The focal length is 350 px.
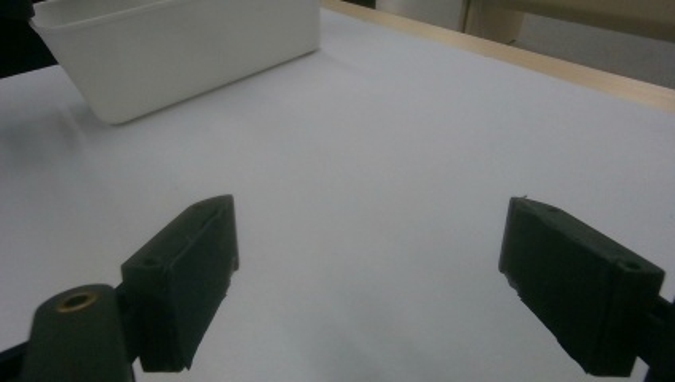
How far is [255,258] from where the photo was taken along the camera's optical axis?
21.6 cm

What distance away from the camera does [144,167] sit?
28.7 centimetres

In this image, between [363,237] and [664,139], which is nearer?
[363,237]

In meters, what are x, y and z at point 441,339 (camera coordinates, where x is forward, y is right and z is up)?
(0.173, 0.053, -0.075)

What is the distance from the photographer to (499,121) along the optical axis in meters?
0.305

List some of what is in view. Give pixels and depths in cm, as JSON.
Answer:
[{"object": "bin", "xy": [175, 48], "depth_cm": 32.6}]

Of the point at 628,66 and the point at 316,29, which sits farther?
the point at 628,66

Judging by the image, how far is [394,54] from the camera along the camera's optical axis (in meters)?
0.416

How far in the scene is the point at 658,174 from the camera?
0.247 metres

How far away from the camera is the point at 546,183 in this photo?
0.808 feet

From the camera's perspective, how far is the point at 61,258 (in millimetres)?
223

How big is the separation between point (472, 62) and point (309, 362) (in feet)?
1.182

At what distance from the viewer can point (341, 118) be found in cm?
32.2

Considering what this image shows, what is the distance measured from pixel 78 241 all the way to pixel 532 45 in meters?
2.412

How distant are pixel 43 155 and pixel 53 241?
12.0cm

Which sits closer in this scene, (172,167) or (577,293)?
(577,293)

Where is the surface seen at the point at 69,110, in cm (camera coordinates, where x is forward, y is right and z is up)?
(36.2, -28.3, 8.5)

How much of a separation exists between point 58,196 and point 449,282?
0.963 ft
